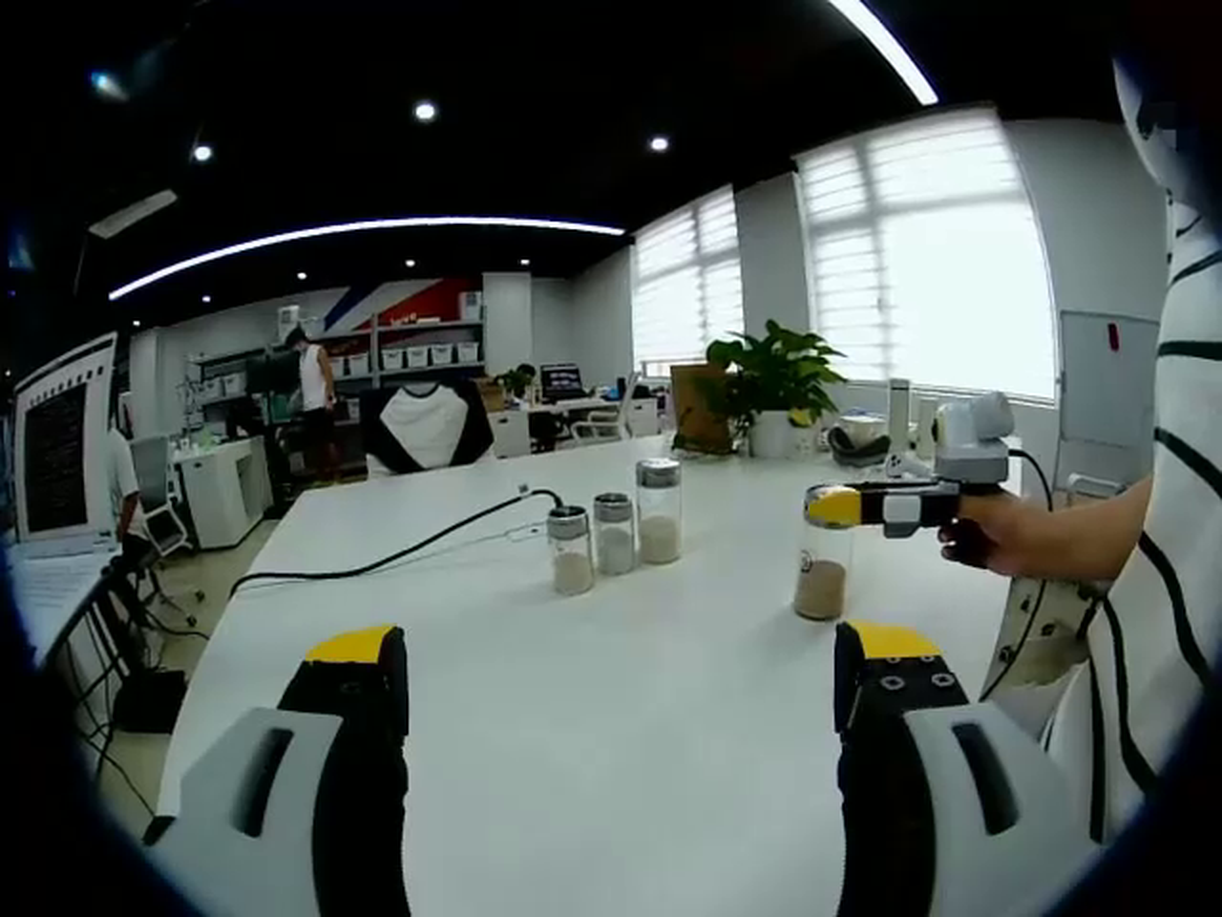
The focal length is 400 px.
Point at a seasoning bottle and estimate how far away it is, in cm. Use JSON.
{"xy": [659, 497], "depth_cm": 46.5}
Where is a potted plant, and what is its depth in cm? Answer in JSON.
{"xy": [778, 373], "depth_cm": 95.6}
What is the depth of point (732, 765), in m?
0.19
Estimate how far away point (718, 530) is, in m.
0.57
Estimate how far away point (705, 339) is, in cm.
348.5
